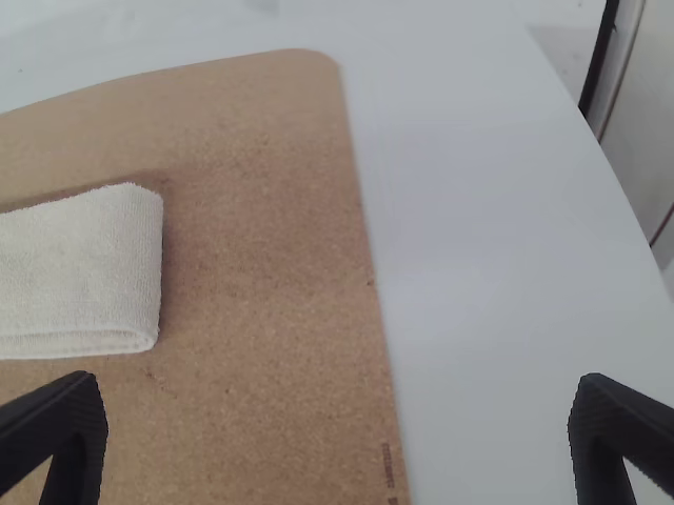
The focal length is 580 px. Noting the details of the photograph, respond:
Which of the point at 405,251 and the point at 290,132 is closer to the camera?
the point at 405,251

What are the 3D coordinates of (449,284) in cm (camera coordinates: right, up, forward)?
(5.9, -1.1, 32.3)

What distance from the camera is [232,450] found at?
274 millimetres

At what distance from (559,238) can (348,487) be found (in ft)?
0.638

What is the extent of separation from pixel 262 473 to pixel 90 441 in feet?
0.622

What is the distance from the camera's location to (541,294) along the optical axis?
1.034 feet

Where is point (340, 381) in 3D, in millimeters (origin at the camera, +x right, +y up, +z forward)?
(-2, -59, 293)

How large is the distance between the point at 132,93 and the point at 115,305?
0.735ft

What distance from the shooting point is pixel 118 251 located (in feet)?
1.010

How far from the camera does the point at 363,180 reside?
0.367m

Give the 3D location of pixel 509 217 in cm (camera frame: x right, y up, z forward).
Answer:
(10.1, 3.0, 34.6)

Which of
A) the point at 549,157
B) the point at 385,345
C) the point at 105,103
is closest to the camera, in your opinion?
the point at 385,345

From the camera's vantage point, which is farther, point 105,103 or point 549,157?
point 105,103

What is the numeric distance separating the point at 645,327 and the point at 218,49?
399 millimetres

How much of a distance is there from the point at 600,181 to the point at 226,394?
0.276 m

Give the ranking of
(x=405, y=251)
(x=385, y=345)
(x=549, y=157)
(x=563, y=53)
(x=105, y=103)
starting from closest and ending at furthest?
(x=385, y=345) < (x=405, y=251) < (x=549, y=157) < (x=105, y=103) < (x=563, y=53)

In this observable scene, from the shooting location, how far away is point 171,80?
0.441 metres

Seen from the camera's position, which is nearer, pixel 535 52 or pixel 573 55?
pixel 535 52

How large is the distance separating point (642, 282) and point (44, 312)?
354 mm

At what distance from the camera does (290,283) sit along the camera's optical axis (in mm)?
327

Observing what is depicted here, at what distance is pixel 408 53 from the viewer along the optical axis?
1.452ft

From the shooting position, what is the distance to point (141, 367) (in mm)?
301

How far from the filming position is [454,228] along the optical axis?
1.126 feet
